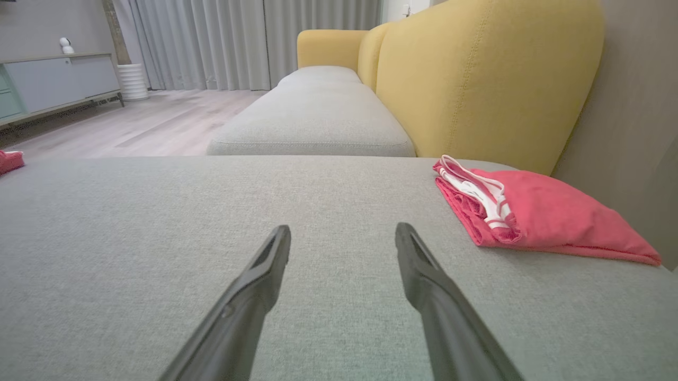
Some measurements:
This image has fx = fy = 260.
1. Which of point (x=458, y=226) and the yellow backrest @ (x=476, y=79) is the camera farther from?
the yellow backrest @ (x=476, y=79)
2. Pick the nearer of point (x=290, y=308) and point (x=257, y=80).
point (x=290, y=308)
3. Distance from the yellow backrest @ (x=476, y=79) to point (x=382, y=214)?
427 millimeters
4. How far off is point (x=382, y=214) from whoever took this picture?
294 millimeters
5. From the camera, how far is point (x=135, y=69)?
2733 millimeters
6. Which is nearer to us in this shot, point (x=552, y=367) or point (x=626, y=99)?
point (x=552, y=367)
